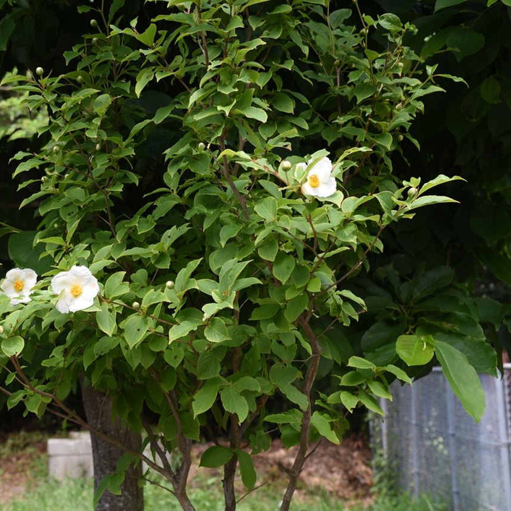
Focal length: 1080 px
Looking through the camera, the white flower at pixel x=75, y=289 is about 145.8 cm away.
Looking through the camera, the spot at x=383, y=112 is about 172.7 cm away.
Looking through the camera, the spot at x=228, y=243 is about 157.2 cm away.
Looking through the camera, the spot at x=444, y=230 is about 204.4 cm away.
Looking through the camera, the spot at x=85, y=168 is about 178.3 cm away.
